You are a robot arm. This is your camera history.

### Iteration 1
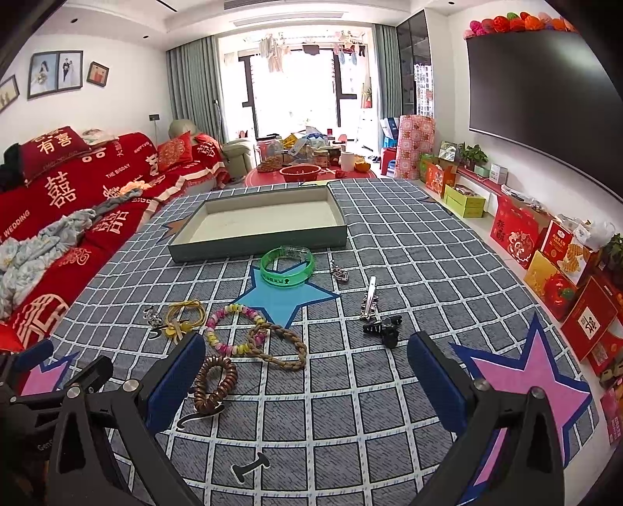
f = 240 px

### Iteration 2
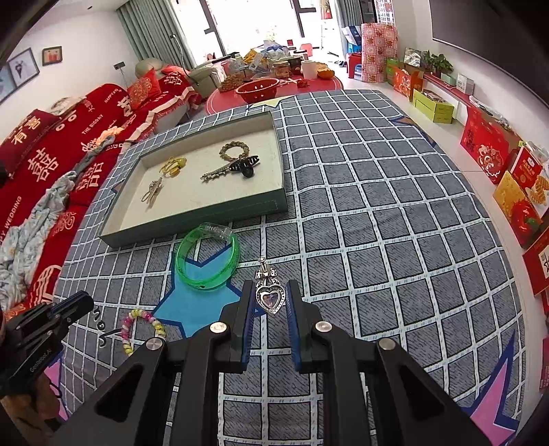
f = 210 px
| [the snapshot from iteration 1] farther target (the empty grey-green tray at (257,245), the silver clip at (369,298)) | The empty grey-green tray. |
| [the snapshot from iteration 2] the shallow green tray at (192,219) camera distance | 9 in. |

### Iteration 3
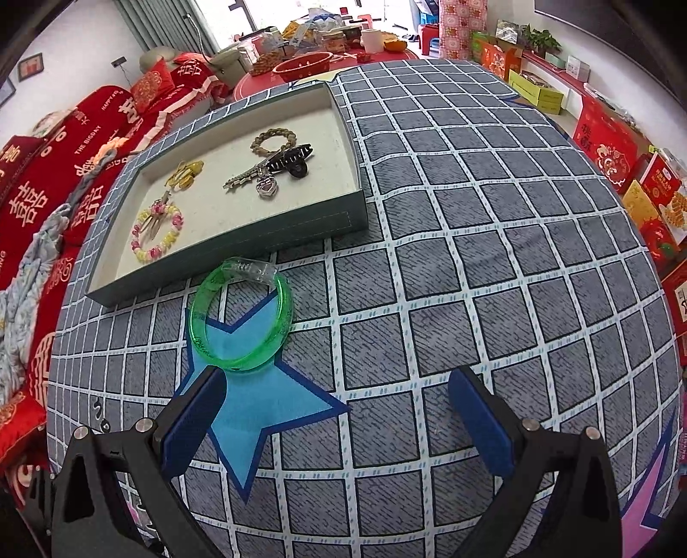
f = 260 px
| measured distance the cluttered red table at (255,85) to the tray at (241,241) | 37 in. |

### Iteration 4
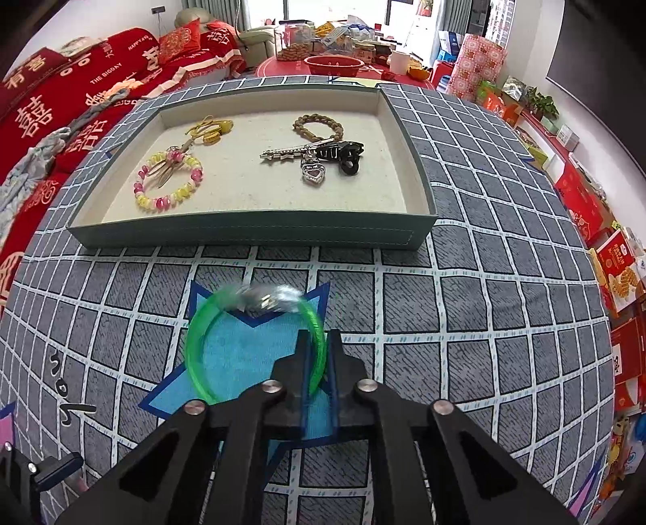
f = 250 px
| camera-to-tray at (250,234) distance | 6 in. |
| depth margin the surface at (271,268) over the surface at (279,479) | 2 in. |
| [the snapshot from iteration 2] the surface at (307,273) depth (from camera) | 7 in. |
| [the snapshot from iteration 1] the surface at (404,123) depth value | 86 in. |
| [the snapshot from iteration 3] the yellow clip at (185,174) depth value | 11 in. |
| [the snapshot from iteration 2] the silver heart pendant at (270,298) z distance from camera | 5 in. |
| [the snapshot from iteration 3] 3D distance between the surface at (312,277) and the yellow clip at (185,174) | 10 in. |
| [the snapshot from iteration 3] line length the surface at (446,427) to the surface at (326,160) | 9 in. |
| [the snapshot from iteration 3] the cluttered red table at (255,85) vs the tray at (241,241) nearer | The tray. |
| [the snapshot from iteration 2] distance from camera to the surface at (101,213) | 14 in. |
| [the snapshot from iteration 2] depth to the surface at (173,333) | 7 in. |
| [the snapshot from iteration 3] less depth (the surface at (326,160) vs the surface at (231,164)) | The surface at (326,160). |
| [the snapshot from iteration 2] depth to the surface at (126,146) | 40 in. |
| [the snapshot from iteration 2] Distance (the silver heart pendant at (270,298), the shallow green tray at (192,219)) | 6 in. |
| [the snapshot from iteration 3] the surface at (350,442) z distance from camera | 5 in. |
